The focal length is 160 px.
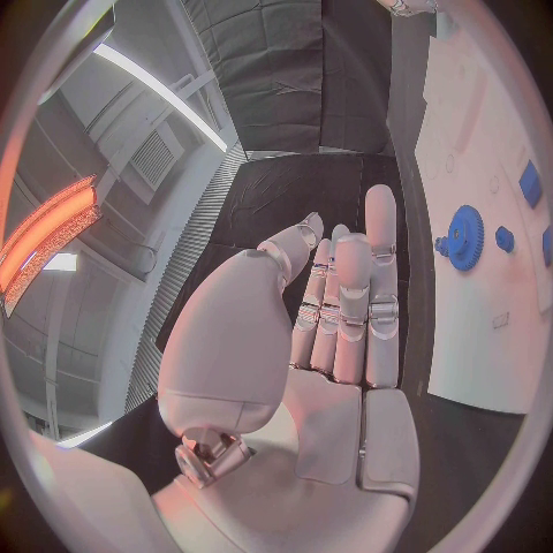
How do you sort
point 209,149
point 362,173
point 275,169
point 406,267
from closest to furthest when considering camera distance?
point 406,267, point 362,173, point 275,169, point 209,149

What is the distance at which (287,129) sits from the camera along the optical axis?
40.23 inches

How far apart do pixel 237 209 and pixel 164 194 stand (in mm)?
1215

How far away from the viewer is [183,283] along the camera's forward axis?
117.8cm

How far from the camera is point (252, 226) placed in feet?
3.446

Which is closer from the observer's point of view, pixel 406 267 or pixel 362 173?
pixel 406 267

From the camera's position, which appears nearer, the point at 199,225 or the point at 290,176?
the point at 290,176

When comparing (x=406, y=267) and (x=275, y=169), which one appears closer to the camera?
(x=406, y=267)

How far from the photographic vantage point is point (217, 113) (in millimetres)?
1874

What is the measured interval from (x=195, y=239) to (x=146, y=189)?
0.939 meters

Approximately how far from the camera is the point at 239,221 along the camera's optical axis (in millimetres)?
1112

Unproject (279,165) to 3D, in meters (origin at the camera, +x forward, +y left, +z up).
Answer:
(1.160, 0.003, 0.744)

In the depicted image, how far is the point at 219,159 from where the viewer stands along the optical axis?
1755 millimetres

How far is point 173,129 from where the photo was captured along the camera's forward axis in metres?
1.456

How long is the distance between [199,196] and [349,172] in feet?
5.195

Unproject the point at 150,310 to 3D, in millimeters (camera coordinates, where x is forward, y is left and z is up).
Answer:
(1247, 1314, -266)

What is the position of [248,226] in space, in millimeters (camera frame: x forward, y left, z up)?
(1067, 223, 292)

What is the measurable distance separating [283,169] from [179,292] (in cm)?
122.1

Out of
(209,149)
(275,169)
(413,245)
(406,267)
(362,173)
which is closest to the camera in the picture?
(413,245)

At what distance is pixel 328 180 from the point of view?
0.971 m

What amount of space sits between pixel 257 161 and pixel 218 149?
1.039m

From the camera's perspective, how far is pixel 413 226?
0.268 m

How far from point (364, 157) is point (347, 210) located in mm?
492
